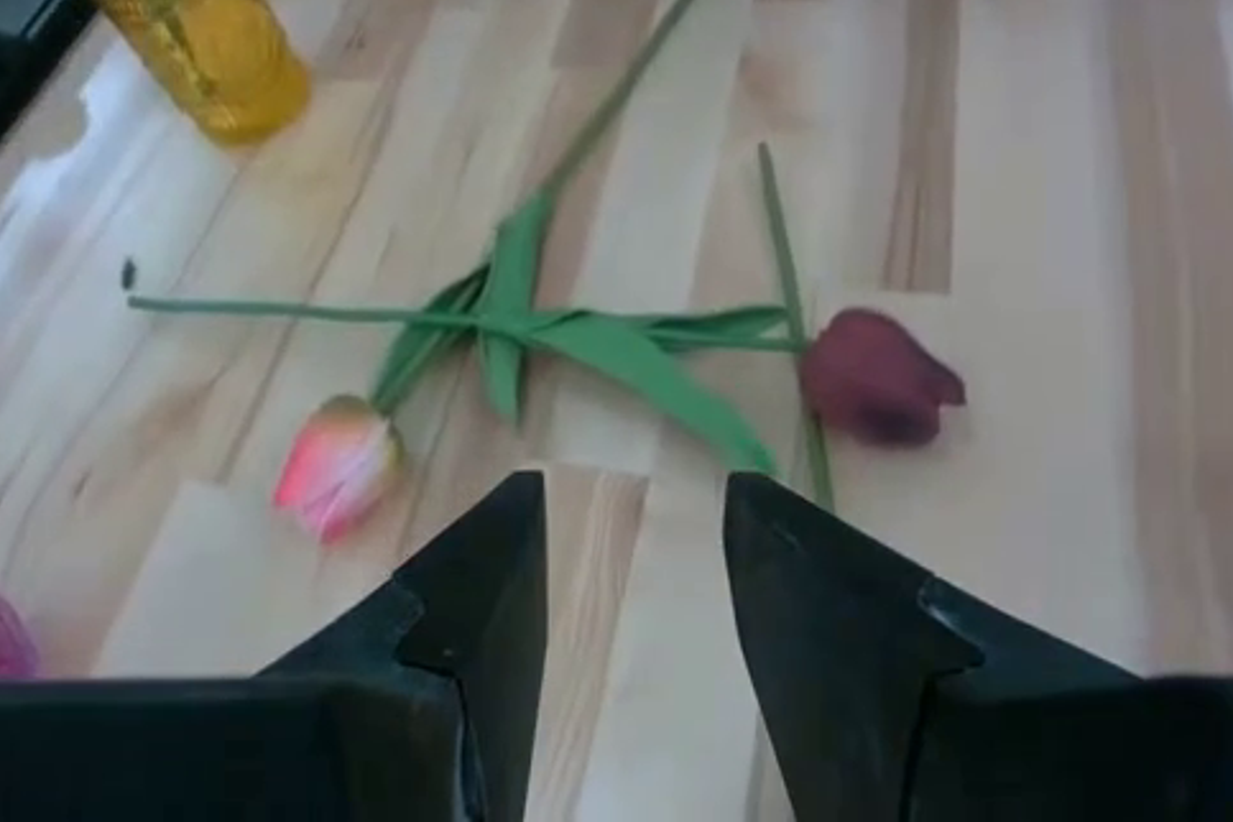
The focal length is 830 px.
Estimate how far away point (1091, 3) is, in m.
0.328
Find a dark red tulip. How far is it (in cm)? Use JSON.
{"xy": [876, 386], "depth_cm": 24.0}
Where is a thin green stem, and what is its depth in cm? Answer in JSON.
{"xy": [764, 154], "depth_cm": 32.5}
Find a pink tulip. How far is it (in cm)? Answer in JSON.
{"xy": [343, 463], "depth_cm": 26.5}
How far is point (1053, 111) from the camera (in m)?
0.306
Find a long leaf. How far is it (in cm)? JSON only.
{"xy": [598, 340], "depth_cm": 28.3}
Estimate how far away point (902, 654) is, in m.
0.062
